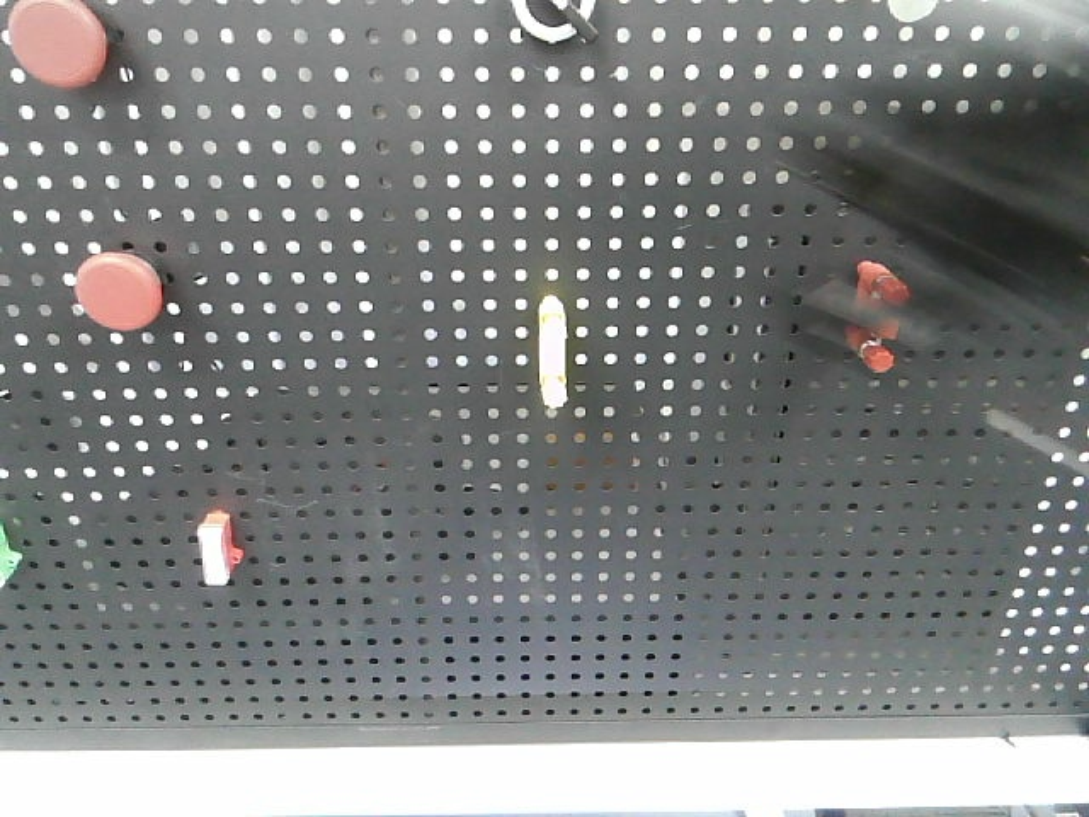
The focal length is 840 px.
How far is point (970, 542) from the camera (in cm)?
49.7
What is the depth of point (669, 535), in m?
0.491
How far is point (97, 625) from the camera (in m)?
0.515
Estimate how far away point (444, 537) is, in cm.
49.0
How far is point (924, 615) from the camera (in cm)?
52.0
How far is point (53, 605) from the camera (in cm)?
50.6
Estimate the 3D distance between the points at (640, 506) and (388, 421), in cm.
15.1
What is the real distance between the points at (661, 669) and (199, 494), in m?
0.302
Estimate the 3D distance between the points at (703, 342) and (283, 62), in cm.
24.3
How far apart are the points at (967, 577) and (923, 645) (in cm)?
5.7
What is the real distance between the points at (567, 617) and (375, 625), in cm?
11.9
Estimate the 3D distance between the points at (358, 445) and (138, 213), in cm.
15.8
